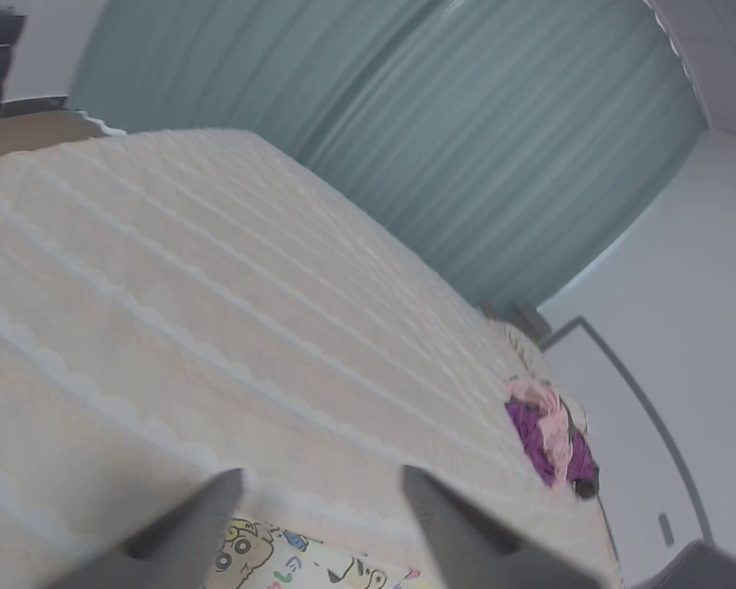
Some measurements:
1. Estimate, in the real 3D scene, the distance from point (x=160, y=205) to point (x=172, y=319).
19.0 cm
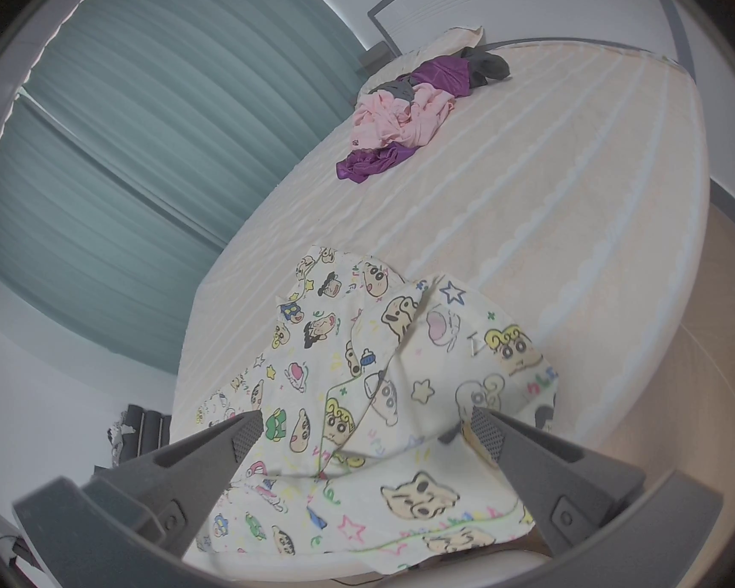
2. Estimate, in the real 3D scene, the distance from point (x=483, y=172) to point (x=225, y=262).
113.0 cm
